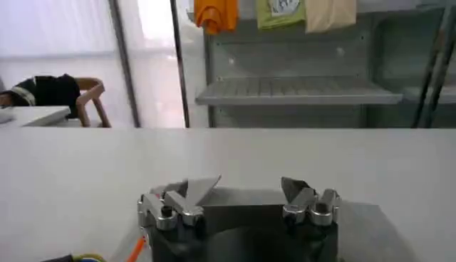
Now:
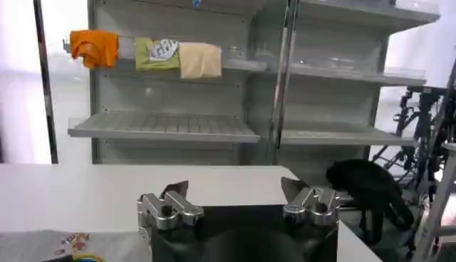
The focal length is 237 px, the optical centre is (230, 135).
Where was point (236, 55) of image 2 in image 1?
out of view
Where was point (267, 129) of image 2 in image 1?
[418, 86]
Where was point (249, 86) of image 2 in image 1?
[378, 36]
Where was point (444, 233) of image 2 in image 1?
out of view
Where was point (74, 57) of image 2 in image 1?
[198, 25]
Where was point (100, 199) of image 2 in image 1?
[278, 164]
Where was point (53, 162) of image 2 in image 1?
[186, 126]
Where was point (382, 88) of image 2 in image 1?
out of view
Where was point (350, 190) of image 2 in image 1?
out of view
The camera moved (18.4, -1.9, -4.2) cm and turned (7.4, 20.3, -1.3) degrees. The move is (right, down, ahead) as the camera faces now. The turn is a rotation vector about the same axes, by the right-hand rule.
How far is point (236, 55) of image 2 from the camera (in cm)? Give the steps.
In image 1: out of view, so can't triangulate
Depth ~ 147.2 cm
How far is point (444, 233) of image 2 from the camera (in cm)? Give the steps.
In image 1: out of view, so can't triangulate
Depth ~ 123.8 cm
